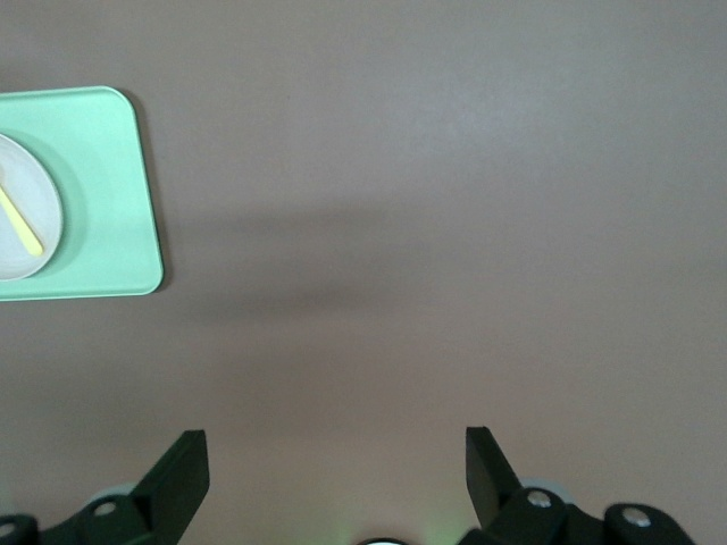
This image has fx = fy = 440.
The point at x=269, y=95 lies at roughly 530 mm from the camera.
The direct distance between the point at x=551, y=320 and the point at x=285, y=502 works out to 488 mm.
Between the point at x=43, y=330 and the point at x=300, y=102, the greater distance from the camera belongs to the point at x=43, y=330.
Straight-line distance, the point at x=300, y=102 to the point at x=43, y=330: 500 mm.
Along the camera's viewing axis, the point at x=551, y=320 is 579 mm out.
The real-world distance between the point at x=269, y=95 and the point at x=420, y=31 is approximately 192 mm.
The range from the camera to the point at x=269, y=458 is 667 mm.
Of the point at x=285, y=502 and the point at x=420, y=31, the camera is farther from the point at x=285, y=502.
